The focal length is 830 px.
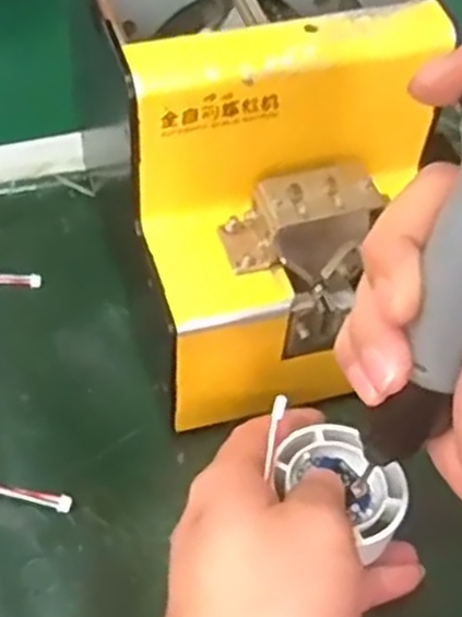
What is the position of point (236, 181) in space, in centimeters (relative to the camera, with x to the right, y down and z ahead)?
(0.2, -4.9, 33.3)

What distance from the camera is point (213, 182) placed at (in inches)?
13.00

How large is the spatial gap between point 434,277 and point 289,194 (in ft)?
0.335

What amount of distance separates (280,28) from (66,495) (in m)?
0.196

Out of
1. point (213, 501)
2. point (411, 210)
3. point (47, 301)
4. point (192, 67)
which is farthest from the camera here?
point (47, 301)

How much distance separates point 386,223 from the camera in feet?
0.789

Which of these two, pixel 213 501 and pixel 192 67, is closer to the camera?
pixel 213 501

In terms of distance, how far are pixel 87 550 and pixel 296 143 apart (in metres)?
0.179

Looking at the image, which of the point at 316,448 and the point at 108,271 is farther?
the point at 108,271

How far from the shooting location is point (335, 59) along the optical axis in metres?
0.307

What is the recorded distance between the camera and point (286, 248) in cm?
32.7

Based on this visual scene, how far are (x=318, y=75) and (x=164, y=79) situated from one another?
5.6cm

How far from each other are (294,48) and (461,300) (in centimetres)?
12.5

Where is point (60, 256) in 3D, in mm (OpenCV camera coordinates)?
(-89, -27, 433)

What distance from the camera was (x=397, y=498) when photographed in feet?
1.037

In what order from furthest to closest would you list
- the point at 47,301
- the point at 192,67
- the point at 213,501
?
the point at 47,301 > the point at 192,67 > the point at 213,501

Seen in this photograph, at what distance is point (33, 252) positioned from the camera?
0.433 metres

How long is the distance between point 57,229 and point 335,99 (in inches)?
7.36

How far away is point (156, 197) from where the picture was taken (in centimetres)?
32.8

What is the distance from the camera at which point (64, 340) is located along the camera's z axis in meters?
0.397

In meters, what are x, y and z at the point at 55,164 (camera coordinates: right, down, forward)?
(-0.100, -0.081, 0.476)

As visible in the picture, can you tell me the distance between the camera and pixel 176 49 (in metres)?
0.302

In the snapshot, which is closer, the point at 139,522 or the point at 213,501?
the point at 213,501
